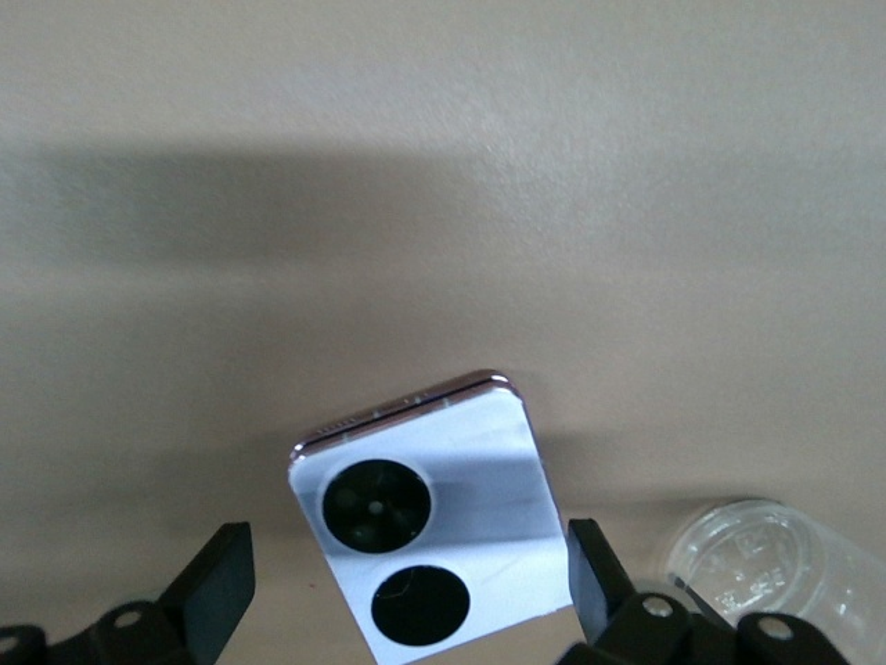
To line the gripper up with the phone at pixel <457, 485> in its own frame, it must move 1.2 centimeters up.
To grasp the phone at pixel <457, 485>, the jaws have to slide right.
